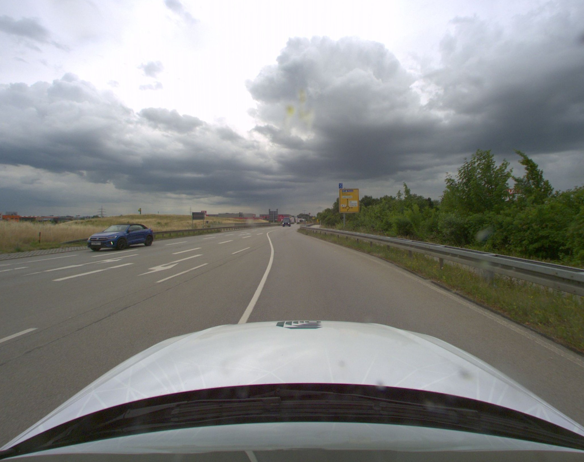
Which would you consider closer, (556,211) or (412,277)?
(412,277)

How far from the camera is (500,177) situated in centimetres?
1334

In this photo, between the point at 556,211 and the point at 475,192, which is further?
the point at 475,192

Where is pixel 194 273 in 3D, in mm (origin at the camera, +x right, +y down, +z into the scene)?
(-2895, 1235, 8201)

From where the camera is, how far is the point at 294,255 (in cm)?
1172

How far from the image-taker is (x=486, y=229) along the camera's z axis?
1129 centimetres

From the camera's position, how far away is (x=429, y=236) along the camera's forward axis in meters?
16.1

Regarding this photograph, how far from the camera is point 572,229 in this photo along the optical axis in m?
7.98

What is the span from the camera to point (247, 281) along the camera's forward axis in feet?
23.0

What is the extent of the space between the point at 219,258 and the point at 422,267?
7.51 meters

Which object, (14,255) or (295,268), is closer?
(295,268)

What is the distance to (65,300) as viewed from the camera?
18.6ft

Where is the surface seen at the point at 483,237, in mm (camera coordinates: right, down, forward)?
(8053, 247, 11441)

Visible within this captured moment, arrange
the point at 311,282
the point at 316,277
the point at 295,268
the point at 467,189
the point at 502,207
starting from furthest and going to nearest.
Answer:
the point at 467,189 > the point at 502,207 > the point at 295,268 > the point at 316,277 > the point at 311,282

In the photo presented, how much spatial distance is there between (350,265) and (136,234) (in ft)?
47.8

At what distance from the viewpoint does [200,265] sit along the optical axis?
964 centimetres

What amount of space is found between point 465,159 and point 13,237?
2871cm

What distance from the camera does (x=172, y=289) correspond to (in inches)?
255

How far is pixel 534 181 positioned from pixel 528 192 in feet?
1.55

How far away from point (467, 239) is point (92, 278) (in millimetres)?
15443

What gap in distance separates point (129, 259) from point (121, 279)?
4.77m

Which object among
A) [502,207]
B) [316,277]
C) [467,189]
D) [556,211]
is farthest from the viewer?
[467,189]

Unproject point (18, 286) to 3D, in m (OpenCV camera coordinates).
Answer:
(-6.77, 1.35, 6.94)
